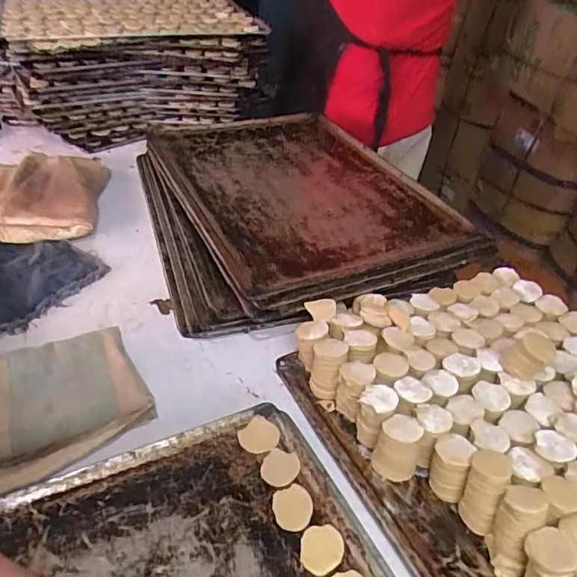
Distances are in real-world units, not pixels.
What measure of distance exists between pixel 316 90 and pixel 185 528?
107.0cm

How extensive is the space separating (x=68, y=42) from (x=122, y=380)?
66.7 centimetres

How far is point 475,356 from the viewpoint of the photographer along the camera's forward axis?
1.567 ft

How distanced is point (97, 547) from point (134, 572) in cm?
3.2

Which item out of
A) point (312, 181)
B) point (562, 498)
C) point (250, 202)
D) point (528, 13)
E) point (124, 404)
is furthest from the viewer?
point (528, 13)

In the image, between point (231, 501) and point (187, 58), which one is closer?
point (231, 501)

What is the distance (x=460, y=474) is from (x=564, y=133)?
171.5 cm

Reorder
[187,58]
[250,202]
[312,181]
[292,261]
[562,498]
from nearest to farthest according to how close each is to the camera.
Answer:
[562,498] < [292,261] < [250,202] < [312,181] < [187,58]

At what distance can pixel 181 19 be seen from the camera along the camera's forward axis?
3.359 feet

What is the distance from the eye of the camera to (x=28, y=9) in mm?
964

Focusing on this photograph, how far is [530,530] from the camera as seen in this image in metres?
0.349

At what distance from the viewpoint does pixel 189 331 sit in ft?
1.733

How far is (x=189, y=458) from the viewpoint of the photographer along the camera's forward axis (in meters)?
0.399

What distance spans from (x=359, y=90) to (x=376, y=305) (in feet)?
2.658

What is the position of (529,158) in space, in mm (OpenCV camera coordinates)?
(942, -507, 1939)

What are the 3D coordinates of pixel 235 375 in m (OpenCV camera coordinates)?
(-0.053, 0.086, 0.488)

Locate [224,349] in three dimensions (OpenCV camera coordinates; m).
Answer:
(-0.067, 0.064, 0.518)

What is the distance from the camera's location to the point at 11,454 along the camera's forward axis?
36.9cm

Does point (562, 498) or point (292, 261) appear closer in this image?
point (562, 498)

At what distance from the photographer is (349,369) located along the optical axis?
0.452 metres

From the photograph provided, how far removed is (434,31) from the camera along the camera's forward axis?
121.6 centimetres

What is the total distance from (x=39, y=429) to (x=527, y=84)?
2169 mm

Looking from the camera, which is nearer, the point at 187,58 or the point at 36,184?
the point at 36,184
